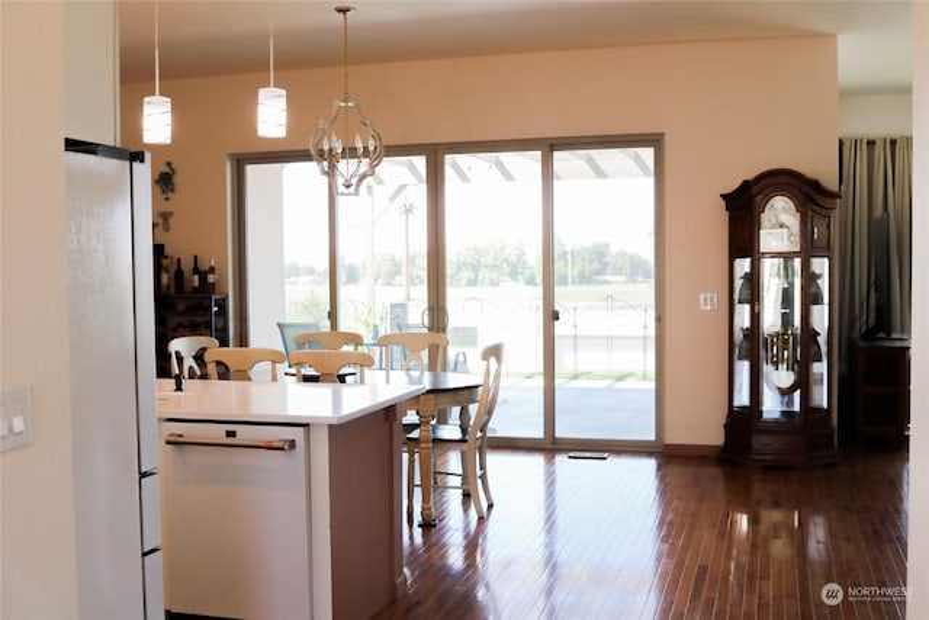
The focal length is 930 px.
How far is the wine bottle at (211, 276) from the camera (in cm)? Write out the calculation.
Edge pixels: (211, 257), (212, 294)
Physical size ≈ 30.4 cm
Apparent size = √((212 - 211)² + (294 - 257)²) = 37 px
Depth = focal length × physical size / apparent size = 930 × 30.4 / 37 = 764.1 cm
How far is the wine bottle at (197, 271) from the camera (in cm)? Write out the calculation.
Edge pixels: (197, 255), (197, 293)
Physical size ≈ 31.7 cm
Apparent size = 293 - 255 = 38 px
Depth = focal length × physical size / apparent size = 930 × 31.7 / 38 = 775.8 cm
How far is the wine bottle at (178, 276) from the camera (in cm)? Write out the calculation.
Edge pixels: (178, 257), (179, 294)
Physical size ≈ 31.2 cm
Apparent size = √((179 - 178)² + (294 - 257)²) = 37 px
Depth = focal length × physical size / apparent size = 930 × 31.2 / 37 = 784.2 cm
